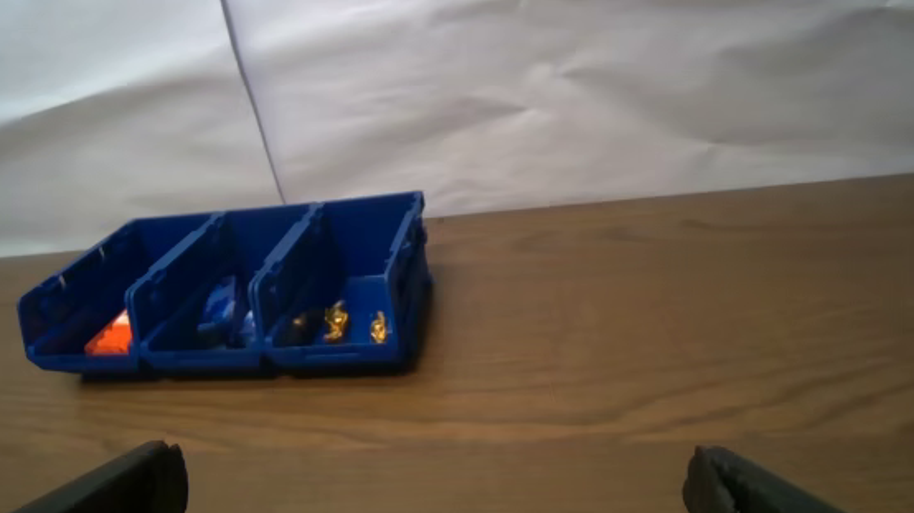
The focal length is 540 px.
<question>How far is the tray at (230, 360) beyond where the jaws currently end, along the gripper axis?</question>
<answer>9.5 in</answer>
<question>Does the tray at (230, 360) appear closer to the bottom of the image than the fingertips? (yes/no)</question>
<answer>no</answer>
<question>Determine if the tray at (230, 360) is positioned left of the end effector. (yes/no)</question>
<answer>yes</answer>
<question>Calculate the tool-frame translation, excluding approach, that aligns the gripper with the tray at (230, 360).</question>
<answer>6.2 in to the left, 6.4 in down</answer>
